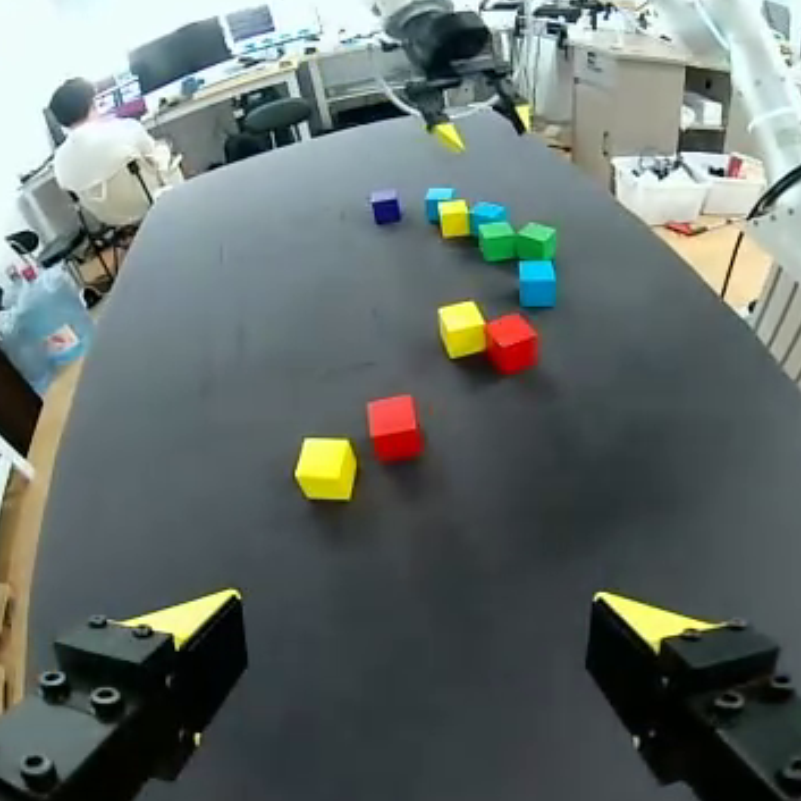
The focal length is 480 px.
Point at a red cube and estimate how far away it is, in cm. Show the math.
Position in the image: (395, 432)
Opposite edges: (389, 397), (401, 460)
Size in pixels = √((401 − 389)² + (460 − 397)²) = 64 px
Physical size ≈ 4.3 cm
Distance = focal length × physical size / size in pixels = 480 × 4.3 / 64 = 32.2 cm
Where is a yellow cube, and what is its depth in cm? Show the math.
Position in the image: (330, 461)
Opposite edges: (296, 469), (355, 469)
Size in pixels = 355 − 296 = 59 px
Physical size ≈ 3.8 cm
Distance = focal length × physical size / size in pixels = 480 × 3.8 / 59 = 30.9 cm
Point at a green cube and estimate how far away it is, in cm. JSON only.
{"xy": [536, 239], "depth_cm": 42.6}
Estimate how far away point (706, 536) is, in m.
0.262
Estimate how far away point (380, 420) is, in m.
0.317
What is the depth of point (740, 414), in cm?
31.2
